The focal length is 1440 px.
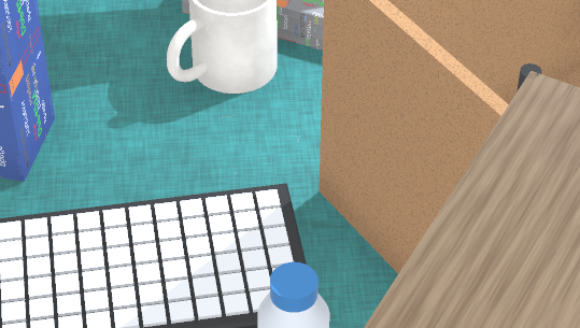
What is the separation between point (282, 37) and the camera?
122.4 cm

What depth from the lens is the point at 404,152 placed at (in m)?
0.960

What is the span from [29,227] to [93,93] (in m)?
0.167

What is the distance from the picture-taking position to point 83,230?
41.40 inches

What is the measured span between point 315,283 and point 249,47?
307mm

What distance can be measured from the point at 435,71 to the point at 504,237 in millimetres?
363

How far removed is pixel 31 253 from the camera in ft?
3.392

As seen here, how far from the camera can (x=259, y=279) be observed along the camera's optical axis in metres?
1.017

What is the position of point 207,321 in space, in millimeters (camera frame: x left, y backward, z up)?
(57, -995, -108)

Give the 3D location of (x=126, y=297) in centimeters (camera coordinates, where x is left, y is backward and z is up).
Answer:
(11.4, -100.6, -9.3)

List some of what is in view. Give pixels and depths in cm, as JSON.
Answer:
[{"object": "mug", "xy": [229, 38], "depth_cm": 113.6}, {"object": "keyboard", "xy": [66, 283], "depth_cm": 101.4}]

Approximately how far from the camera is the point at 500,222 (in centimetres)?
53.6

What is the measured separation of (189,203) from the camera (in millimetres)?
1068

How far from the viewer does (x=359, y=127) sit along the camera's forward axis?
3.280ft
